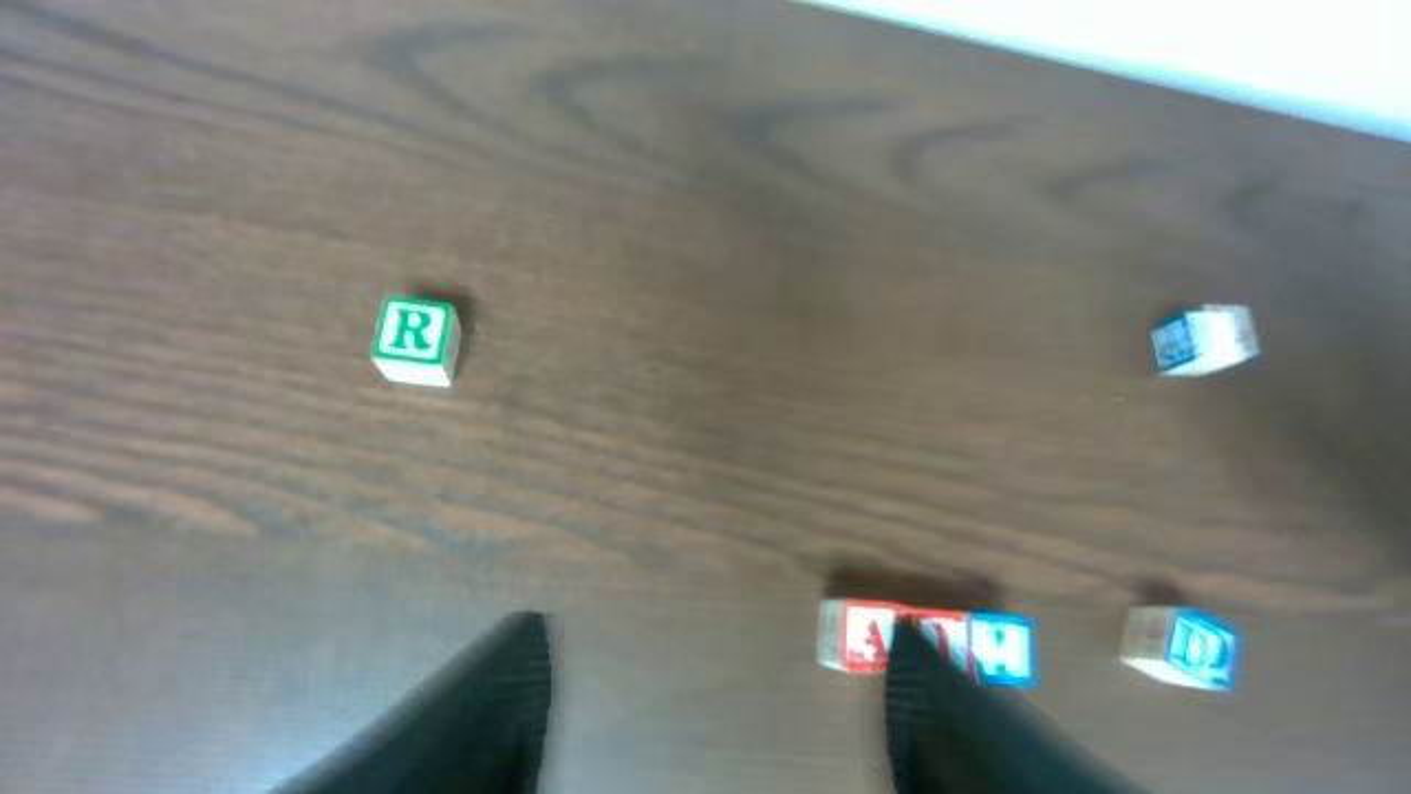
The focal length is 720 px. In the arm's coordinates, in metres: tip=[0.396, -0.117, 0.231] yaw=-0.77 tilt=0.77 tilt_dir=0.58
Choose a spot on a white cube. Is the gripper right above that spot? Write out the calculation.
White cube: at (1202, 340)
Where the gripper would land: (591, 624)
Offset right in the image: about 0.325 m
Offset up in the image: about 0.153 m
Image right, in the arm's axes = (cos(yaw), sin(yaw)) = (cos(-0.77), sin(-0.77)) = (0.718, -0.696)
Image up, in the arm's axes = (-sin(yaw), cos(yaw)) = (0.696, 0.718)
Move = offset right * image right + offset up * image up = 0.325 * (0.718, -0.696) + 0.153 * (0.696, 0.718) = (0.340, -0.116) m
Goal = tip + move = (0.396, -0.117) + (0.340, -0.116) = (0.736, -0.233) m
Distance to move = sqrt(0.340^2 + (-0.116)^2) = 0.359 m
Lined up (within 0.02 m)? 0.359 >= 0.02, so no
